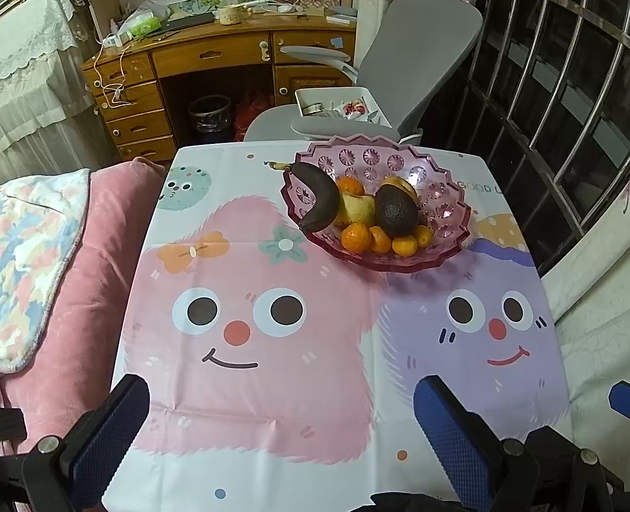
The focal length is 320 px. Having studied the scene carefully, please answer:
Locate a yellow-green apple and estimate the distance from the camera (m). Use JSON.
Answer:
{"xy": [357, 207], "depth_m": 0.420}

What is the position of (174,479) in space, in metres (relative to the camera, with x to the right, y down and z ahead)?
(-0.155, 0.254, 0.268)

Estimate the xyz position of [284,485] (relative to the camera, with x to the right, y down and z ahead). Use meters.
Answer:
(-0.026, 0.249, 0.279)

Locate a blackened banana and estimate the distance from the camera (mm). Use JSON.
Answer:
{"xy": [321, 195], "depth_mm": 408}

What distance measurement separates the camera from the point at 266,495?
27.0 centimetres

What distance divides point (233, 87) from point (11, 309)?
1490 mm

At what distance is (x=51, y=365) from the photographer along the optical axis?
43.5 cm

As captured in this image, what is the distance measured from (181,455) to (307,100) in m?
1.04

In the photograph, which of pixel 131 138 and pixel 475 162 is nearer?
pixel 475 162

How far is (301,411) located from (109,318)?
0.49 metres

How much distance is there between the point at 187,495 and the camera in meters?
0.26

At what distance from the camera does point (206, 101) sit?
4.956 ft

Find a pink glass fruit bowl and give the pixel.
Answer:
(444, 220)

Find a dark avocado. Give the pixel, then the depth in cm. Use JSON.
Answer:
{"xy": [397, 210], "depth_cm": 39.1}

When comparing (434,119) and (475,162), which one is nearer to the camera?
(475,162)

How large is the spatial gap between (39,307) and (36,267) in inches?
5.20

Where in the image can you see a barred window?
(578, 94)

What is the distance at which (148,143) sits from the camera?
1.34 m

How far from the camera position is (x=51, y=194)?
680 millimetres

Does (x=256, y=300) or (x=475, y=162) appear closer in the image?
(x=256, y=300)

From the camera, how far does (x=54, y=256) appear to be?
0.57 metres

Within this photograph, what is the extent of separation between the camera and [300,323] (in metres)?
0.39

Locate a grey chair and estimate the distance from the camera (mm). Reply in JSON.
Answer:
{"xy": [413, 53], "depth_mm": 667}
